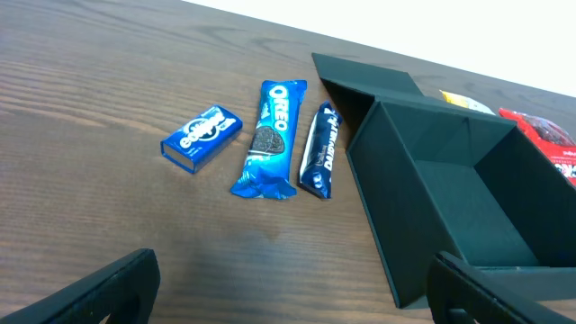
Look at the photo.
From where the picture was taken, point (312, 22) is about 585 mm away.
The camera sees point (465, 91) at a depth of 594 mm.
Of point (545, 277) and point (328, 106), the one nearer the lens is point (545, 277).
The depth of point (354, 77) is 493 mm.
